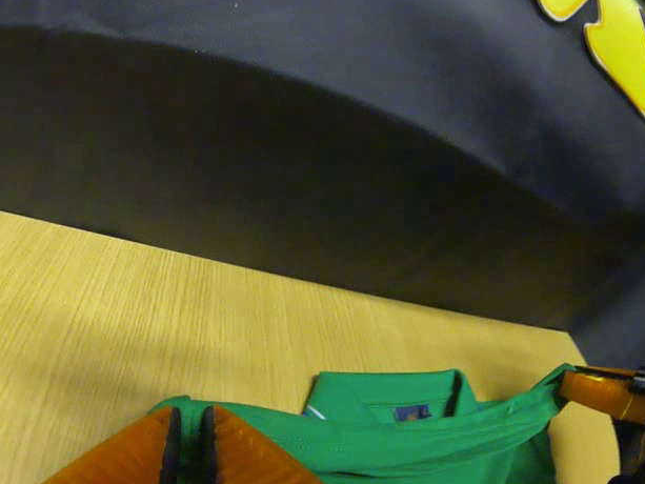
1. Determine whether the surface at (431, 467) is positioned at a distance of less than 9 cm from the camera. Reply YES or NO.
NO.
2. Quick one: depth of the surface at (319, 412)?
15.5 cm.
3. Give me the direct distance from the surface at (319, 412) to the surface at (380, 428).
3.6 cm.
